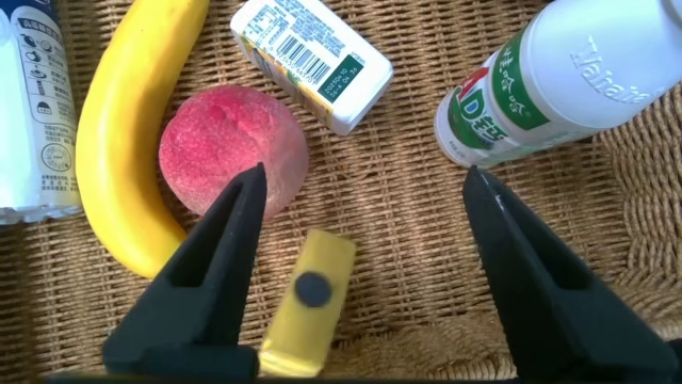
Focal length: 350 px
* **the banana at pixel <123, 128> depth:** 18 cm
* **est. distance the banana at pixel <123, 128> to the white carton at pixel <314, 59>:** 10 cm
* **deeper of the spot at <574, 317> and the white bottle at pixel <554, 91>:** the white bottle at pixel <554, 91>
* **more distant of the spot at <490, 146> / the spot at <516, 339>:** the spot at <490, 146>
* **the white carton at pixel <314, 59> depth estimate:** 17 cm
